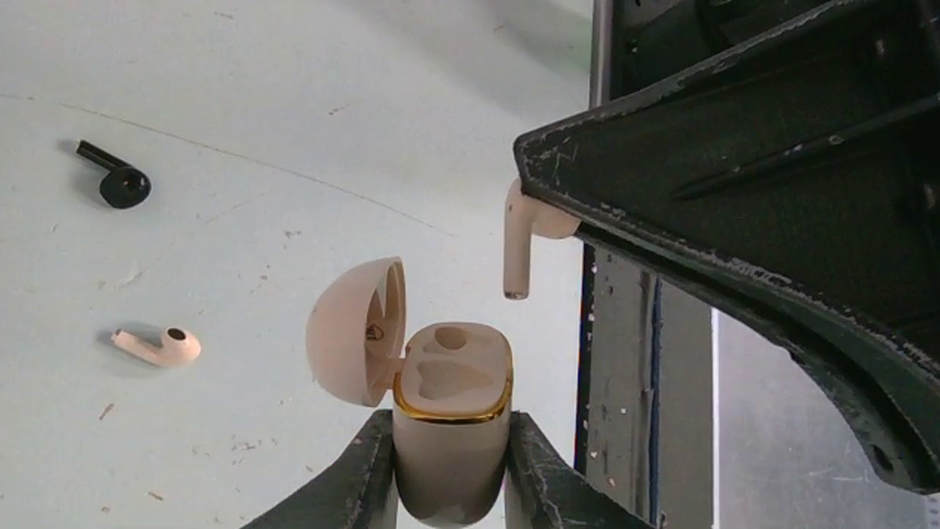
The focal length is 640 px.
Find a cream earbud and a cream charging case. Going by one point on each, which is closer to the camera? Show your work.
Cream earbud: at (177, 352), depth ~ 25.0 cm
Cream charging case: at (447, 373), depth ~ 12.1 cm
Comparison: 12.1 < 25.0
Closer: cream charging case
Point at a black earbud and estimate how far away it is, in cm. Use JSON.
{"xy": [123, 185], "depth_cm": 25.1}
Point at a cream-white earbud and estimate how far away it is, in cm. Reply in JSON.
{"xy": [530, 217], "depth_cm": 14.7}
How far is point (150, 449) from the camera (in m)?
0.248
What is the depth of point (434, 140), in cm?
35.3
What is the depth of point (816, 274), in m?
0.124
